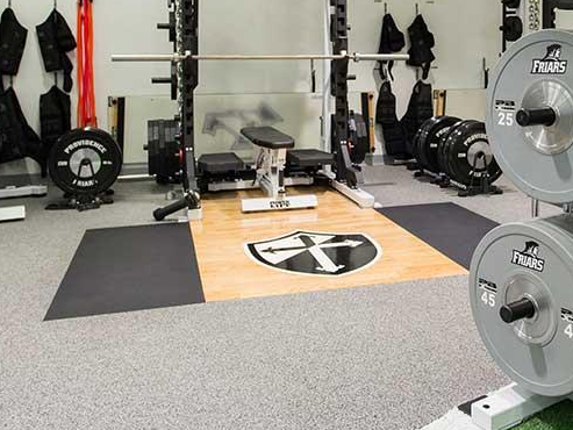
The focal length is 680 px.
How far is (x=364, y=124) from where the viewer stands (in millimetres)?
6176

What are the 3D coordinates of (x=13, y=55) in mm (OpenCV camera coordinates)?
(-2273, -1345, 6092)

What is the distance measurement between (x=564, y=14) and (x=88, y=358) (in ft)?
22.3

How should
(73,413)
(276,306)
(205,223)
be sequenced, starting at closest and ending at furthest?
(73,413)
(276,306)
(205,223)

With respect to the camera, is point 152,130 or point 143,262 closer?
point 143,262

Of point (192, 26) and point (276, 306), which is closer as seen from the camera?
point (276, 306)

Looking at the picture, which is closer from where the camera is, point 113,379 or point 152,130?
point 113,379

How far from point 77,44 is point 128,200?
1596mm

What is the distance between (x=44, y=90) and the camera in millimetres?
6399

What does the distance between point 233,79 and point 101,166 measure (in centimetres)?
193

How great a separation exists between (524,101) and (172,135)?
4.43 m

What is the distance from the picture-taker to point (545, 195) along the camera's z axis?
1762 millimetres

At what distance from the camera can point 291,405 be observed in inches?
83.8

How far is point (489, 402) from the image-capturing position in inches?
75.5

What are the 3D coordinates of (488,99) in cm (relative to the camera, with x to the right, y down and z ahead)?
(59, -34, 193)

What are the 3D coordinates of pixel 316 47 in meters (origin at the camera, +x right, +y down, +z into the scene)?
(0.31, -1.71, 6.97)

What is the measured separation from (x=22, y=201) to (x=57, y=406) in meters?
3.77

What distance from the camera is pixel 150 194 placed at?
230 inches

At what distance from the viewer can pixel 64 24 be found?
6.22m

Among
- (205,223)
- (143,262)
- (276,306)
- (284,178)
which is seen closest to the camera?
(276,306)

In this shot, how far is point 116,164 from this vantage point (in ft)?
17.3

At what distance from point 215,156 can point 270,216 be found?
1.14 m

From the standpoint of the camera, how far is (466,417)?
6.39ft
